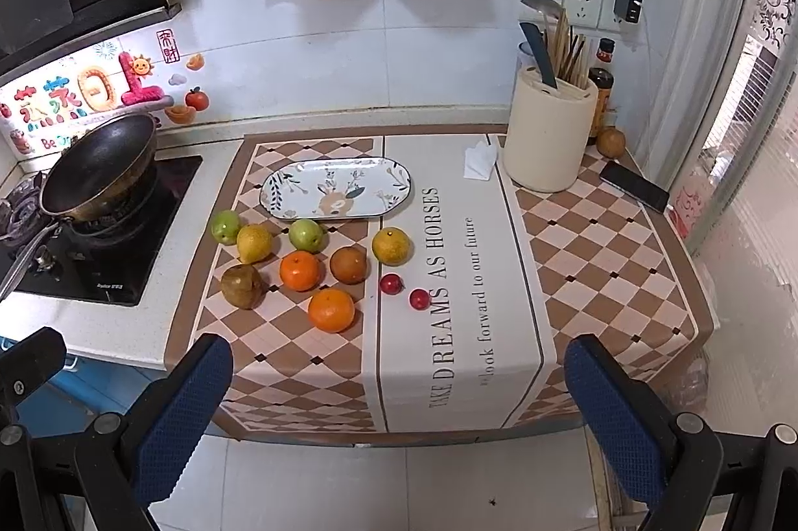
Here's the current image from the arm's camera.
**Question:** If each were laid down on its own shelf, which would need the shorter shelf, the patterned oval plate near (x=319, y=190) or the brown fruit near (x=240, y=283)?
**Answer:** the brown fruit

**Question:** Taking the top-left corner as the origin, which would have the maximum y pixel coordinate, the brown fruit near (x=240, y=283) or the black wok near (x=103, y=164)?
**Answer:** the brown fruit

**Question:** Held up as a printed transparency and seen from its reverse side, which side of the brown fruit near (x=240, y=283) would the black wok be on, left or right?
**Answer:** right

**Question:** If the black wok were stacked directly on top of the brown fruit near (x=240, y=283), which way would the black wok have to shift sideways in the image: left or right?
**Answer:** right

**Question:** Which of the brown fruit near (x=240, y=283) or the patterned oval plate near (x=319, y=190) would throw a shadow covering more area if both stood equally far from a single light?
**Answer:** the patterned oval plate

